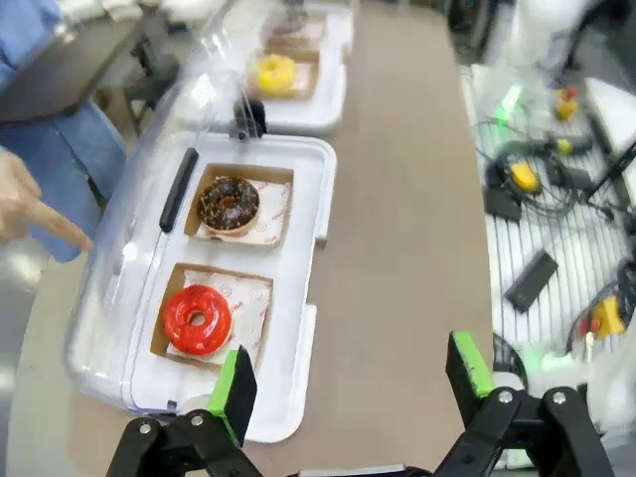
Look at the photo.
Give an estimate of the distance between the red donut at column 197, row 318 and the surface at column 40, row 435.

Around 145.0 cm, point to point.

please estimate depth for the red donut at column 197, row 318

Looks like 45.4 cm.

Could you estimate how far the surface at column 40, row 435 is from the camera?

It's about 108.1 cm away.

ok so the surface at column 266, row 438 and the surface at column 347, row 70, which one is further away from the camera in this shot

It's the surface at column 347, row 70.

